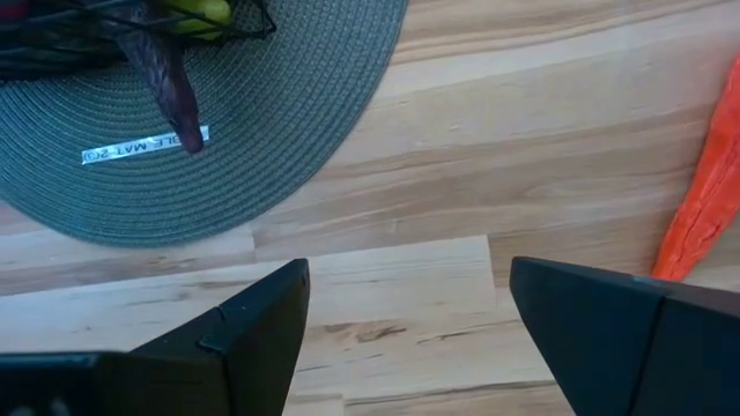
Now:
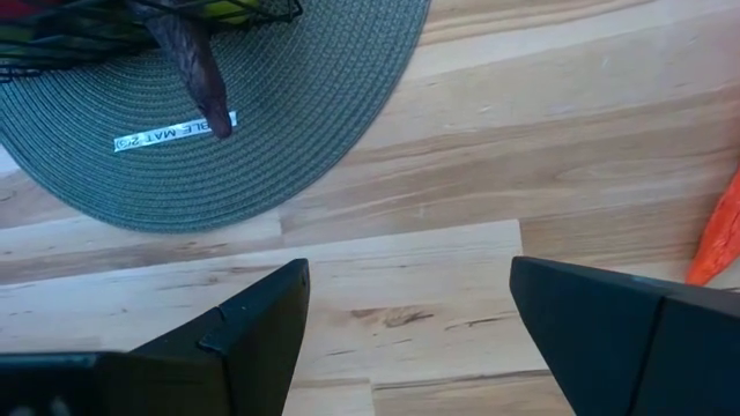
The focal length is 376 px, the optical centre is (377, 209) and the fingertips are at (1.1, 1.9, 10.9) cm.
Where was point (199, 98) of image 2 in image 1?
[169, 113]
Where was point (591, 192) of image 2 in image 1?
[556, 208]
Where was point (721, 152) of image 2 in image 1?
[676, 171]
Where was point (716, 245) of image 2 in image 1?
[671, 260]
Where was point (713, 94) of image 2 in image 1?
[666, 116]
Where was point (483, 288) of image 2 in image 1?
[455, 302]
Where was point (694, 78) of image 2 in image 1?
[649, 101]
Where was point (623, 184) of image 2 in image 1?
[586, 201]
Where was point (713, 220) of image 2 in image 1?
[669, 235]
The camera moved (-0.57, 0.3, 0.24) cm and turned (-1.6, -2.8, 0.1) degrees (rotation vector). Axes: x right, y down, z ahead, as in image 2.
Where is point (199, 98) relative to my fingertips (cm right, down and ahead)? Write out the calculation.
In image 1: (169, 113)
Lens distortion: small
Corrected for the turn = (169, 113) rotated by (1.6, 2.8, -0.1) degrees = (191, 105)
Disparity in x = 191 - 199 = -8 px, too small to triangulate
Estimated depth ≈ 19.3 cm
Right of the camera = (x - centre x) · depth / focal length = (199 - 377) · 19.3 / 376 = -9.1 cm
Down from the camera = (y - centre y) · depth / focal length = (98 - 209) · 19.3 / 376 = -5.7 cm
Offset = (right, down, depth) - fingertips = (-9.1, -5.7, 19.3) - (1.1, 1.9, 10.9) = (-10.2, -7.6, 8.4) cm
Is that point where the fingertips would close? no
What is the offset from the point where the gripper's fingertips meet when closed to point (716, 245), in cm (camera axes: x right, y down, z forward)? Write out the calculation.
In image 1: (671, 260)
Lens distortion: small
Corrected for the turn = (671, 260) rotated by (1.6, 2.8, -0.1) degrees = (701, 251)
Disparity in x = 701 - 716 = -15 px
Pixels from centre = 701 - 377 = 324 px
Depth = (focal length · move right - pixels from centre · move ahead) / disparity = (376 · (-0.57) - 324 · 0.24) / (-15) = (-214.32 - 77.76) / (-15) = -292.08 / (-15) = 19.5 cm
Right of the camera ≈ 17.8 cm
Down from the camera ≈ 1.9 cm
Offset = (right, down, depth) - fingertips = (17.8, 1.9, 19.5) - (1.1, 1.9, 10.9) = (16.7, 0.0, 8.6) cm
Is that point where the fingertips would close? no
